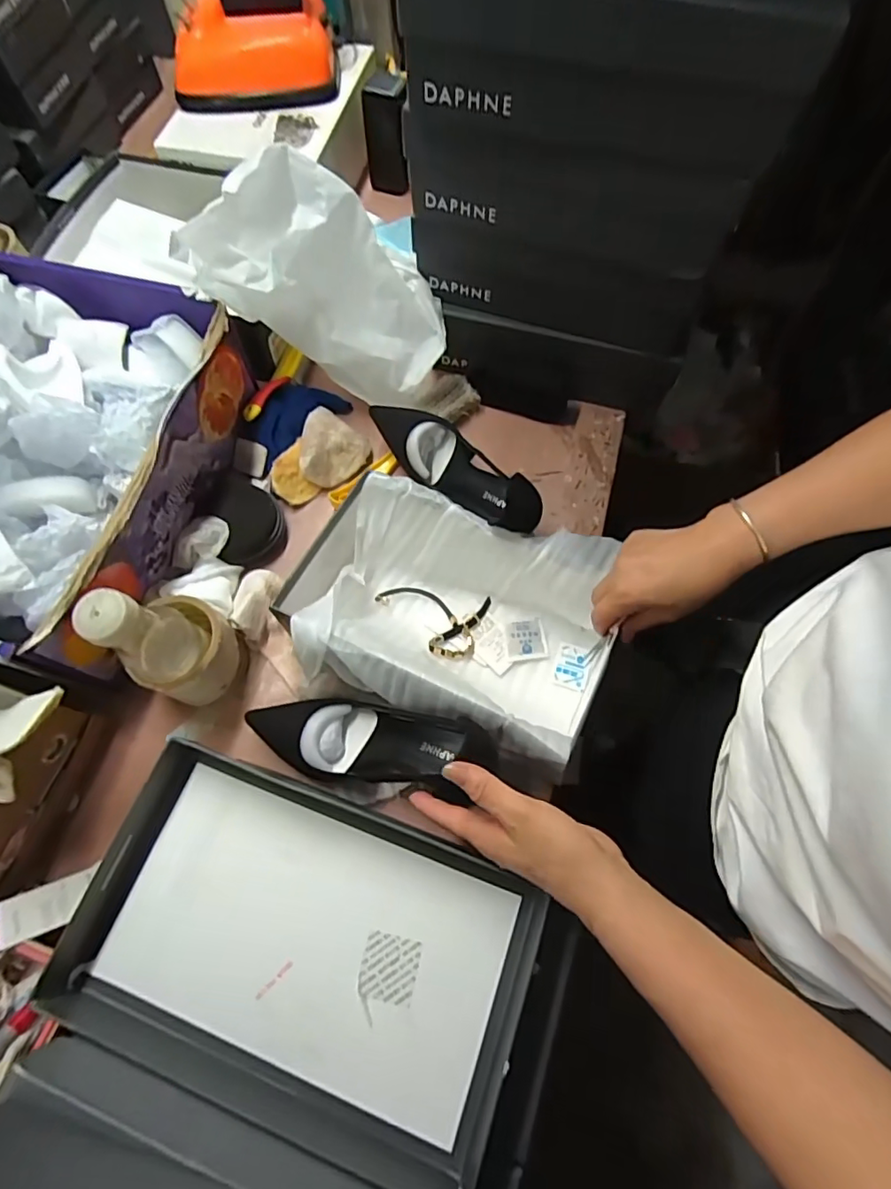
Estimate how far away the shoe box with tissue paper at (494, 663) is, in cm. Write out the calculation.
Endpoints: (294, 577), (596, 692)
Real size ≈ 31.9 cm
Apparent size = √((596 − 294)² + (692 − 577)²) = 323 px
Focal length ≈ 550 px
Depth = focal length × real size / apparent size = 550 × 31.9 / 323 = 54.3 cm
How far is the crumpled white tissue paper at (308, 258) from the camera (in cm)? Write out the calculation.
Endpoints: (188, 222), (430, 387)
Real size ≈ 31.0 cm
Apparent size = √((430 − 188)² + (387 − 222)²) = 293 px
Depth = focal length × real size / apparent size = 550 × 31.0 / 293 = 58.2 cm
